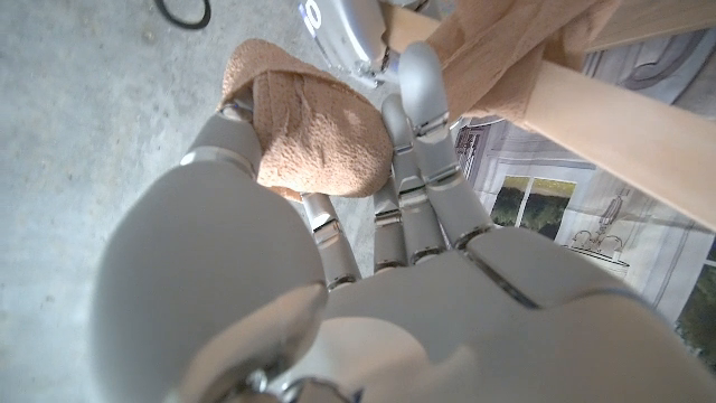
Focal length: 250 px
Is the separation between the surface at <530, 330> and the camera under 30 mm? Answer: No.
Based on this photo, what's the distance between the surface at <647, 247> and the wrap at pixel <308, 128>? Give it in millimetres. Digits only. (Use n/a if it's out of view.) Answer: 556
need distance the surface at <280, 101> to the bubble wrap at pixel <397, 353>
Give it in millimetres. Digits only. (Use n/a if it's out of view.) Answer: n/a
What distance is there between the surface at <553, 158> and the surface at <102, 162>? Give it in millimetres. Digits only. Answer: 1060
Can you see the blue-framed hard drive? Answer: No.
